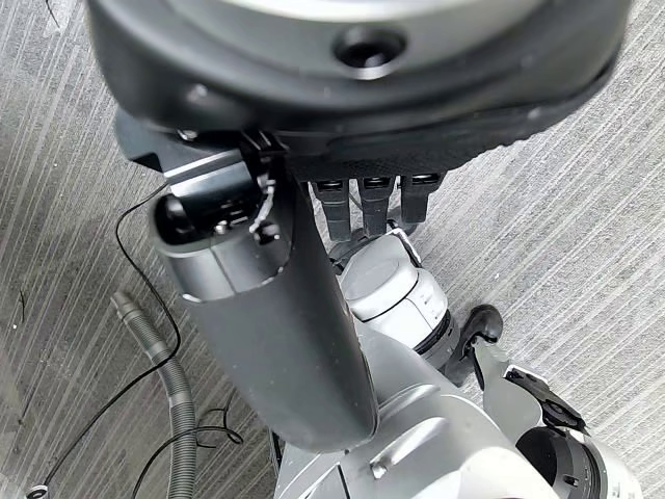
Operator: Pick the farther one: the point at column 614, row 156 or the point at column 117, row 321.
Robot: The farther one is the point at column 117, row 321.
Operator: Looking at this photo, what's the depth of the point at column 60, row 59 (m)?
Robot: It's about 0.636 metres away.
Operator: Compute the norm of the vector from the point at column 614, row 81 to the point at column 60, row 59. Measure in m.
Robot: Best guess: 1.041 metres.
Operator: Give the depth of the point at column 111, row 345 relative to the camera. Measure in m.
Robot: Depth: 0.811 metres.
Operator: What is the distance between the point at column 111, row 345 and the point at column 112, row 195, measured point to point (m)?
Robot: It comes to 0.390 metres.
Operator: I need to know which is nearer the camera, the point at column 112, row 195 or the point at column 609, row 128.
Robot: Going with the point at column 609, row 128.
